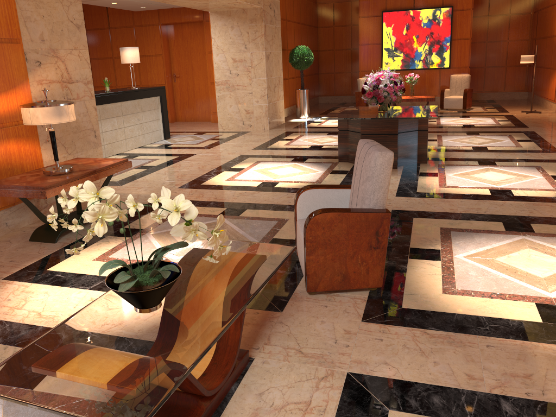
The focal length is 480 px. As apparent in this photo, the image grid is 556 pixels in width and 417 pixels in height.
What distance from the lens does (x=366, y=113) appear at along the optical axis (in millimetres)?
7212

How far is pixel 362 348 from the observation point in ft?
8.69

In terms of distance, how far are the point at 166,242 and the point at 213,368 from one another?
2170 mm

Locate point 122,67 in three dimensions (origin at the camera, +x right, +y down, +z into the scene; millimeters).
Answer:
(-4388, -3459, 13618)

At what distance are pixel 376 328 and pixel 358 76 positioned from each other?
1531 cm

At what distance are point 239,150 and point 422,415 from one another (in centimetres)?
707

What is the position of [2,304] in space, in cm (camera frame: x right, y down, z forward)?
(-192, 80, 335)

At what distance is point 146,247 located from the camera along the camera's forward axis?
4.30m

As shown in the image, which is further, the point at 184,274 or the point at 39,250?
the point at 39,250

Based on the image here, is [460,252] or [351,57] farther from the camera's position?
[351,57]

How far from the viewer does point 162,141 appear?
10315mm

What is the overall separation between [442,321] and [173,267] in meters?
1.70

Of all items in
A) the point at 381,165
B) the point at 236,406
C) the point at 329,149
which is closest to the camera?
the point at 236,406

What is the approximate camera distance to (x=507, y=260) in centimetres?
367

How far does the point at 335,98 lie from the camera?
17658 mm

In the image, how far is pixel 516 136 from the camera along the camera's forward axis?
354 inches

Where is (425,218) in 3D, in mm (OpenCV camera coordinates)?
(1444, 287, 4713)

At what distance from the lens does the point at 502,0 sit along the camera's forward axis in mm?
15251

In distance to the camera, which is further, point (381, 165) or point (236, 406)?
point (381, 165)

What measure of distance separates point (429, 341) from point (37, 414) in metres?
2.03

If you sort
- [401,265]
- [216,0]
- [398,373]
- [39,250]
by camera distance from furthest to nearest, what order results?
[216,0]
[39,250]
[401,265]
[398,373]

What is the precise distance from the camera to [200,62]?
43.5 ft

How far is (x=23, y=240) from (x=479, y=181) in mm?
5160
